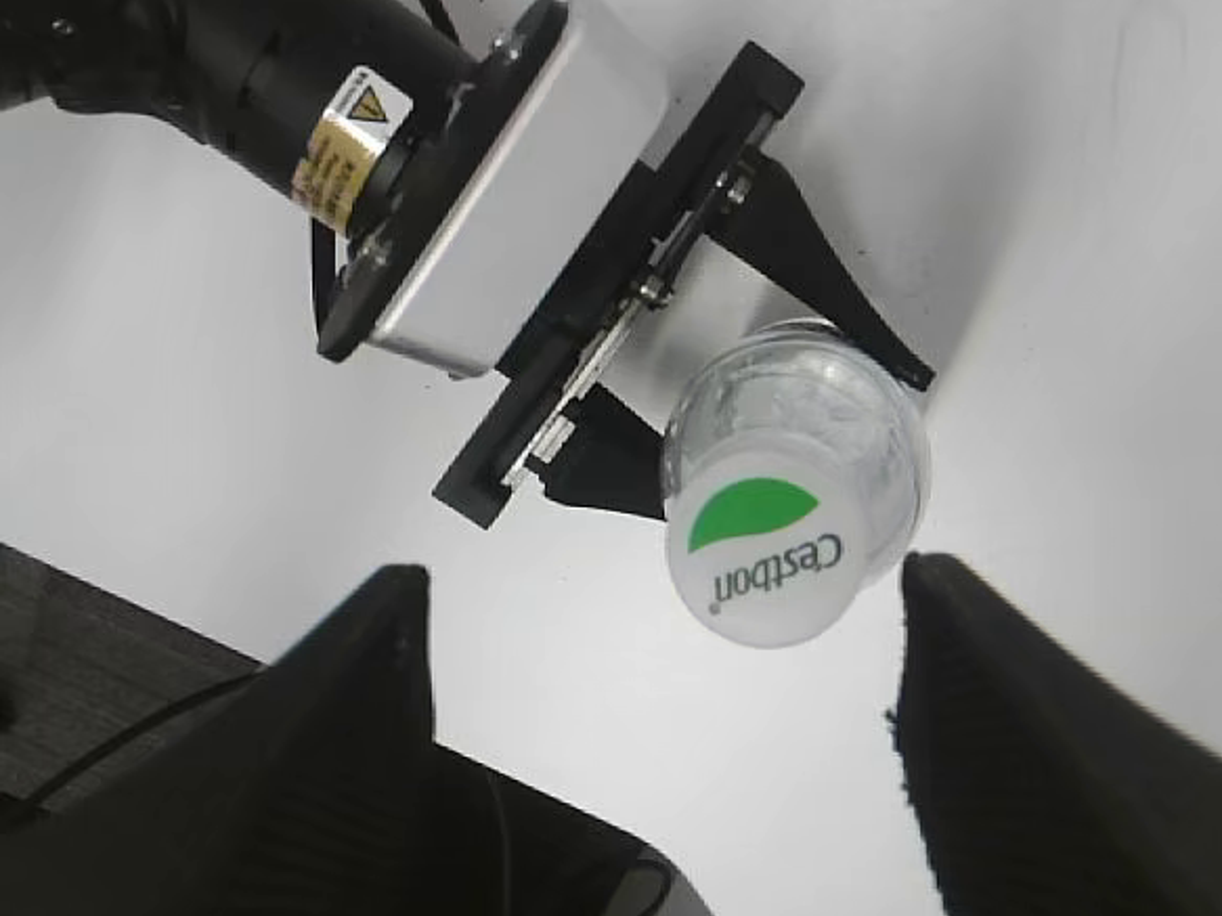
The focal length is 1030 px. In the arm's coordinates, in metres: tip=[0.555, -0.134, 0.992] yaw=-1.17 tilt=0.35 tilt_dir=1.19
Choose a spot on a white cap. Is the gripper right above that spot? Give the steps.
White cap: pixel (766, 529)
Where the gripper would land: (717, 559)
Gap right in the picture ≈ 0.007 m
Gap up in the picture ≈ 0.006 m
Picture right, in the arm's axes = (cos(yaw), sin(yaw)) = (cos(-1.17), sin(-1.17)) = (0.390, -0.921)
Picture up, in the arm's axes = (-sin(yaw), cos(yaw)) = (0.921, 0.390)
Move = gap right × picture right + gap up × picture up = 0.007 × (0.390, -0.921) + 0.006 × (0.921, 0.390) = (0.008, -0.004) m
Target = tip + move = (0.555, -0.134) + (0.008, -0.004) = (0.563, -0.138) m
Length of the move = √(0.008² + (-0.004)²) = 0.009 m
Lined up (within 0.02 m)? 0.009 < 0.02, so yes
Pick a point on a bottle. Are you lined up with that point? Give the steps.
Bottle: pixel (793, 455)
Where the gripper would land: (717, 559)
Gap right in the picture ≈ 0.010 m
Gap up in the picture ≈ 0.015 m
Picture right, in the arm's axes = (cos(yaw), sin(yaw)) = (cos(-1.17), sin(-1.17)) = (0.390, -0.921)
Picture up, in the arm's axes = (-sin(yaw), cos(yaw)) = (0.921, 0.390)
Move = gap right × picture right + gap up × picture up = 0.010 × (0.390, -0.921) + 0.015 × (0.921, 0.390) = (0.018, -0.003) m
Target = tip + move = (0.555, -0.134) + (0.018, -0.003) = (0.573, -0.137) m
Length of the move = √(0.018² + (-0.003)²) = 0.018 m
Lined up (within 0.02 m)? 0.018 < 0.02, so yes
